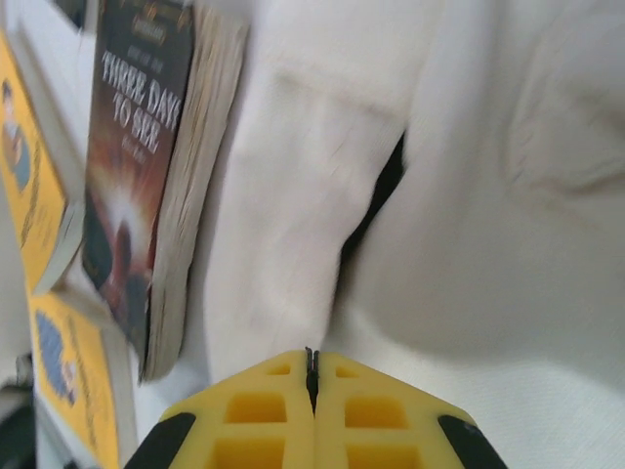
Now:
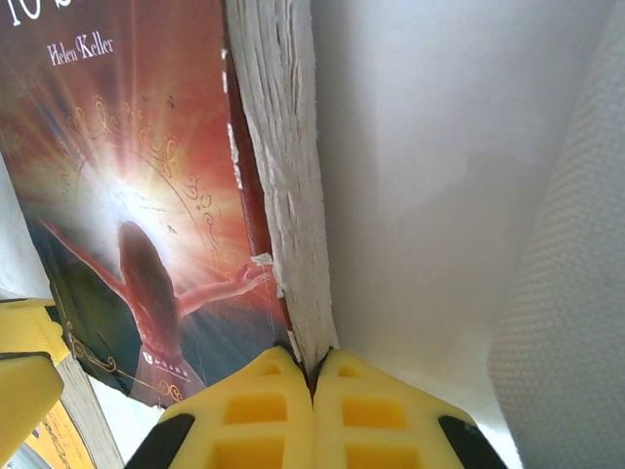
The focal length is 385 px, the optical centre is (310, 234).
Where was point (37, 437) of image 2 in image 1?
[73, 404]
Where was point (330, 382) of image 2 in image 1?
on the gripper
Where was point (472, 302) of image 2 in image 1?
[351, 303]
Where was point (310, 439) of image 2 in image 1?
on the gripper
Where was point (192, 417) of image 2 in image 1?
on the gripper
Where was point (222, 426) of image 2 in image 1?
on the gripper
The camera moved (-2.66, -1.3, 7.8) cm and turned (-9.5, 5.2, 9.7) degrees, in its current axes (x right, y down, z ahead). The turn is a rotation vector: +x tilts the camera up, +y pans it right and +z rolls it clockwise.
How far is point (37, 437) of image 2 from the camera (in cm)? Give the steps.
In image 1: (73, 404)
Lens distortion: small
With the camera's turn undone = (73, 404) rotated by (9.5, -5.2, -9.7) degrees = (67, 379)
Disparity in y = 379 - 437 = -58 px
Pixels from centre = 379 - 234 = 145 px
Depth = (focal length * move down - pixels from centre * move ahead) / disparity = (385 * (-1.3) - 145 * 7.8) / (-58) = (-500.5 - 1131) / (-58) = -1631.5 / (-58) = 28.1 cm
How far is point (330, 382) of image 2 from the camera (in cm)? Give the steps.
In image 1: it moves with the camera, so can't triangulate
Depth: about 7.5 cm
